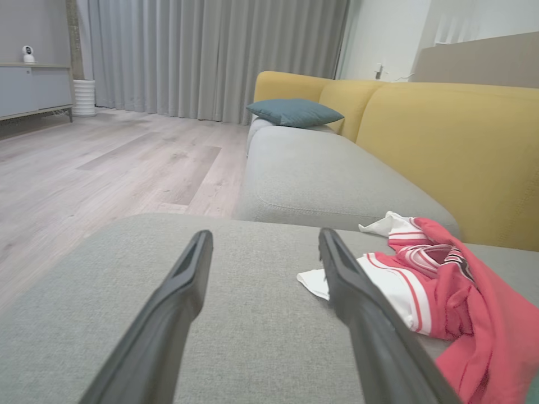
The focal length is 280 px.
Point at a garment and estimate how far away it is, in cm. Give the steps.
Location: (466, 303)
Edge pixels: (380, 252), (531, 381)
Size in the image = √((531 - 380)² + (381 - 252)²) = 199 px
Actual size ≈ 20.4 cm
Depth = focal length × actual size / size in the image = 280 × 20.4 / 199 = 28.7 cm
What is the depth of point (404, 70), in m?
1.745
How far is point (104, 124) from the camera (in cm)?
269.7
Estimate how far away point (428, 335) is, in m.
0.267
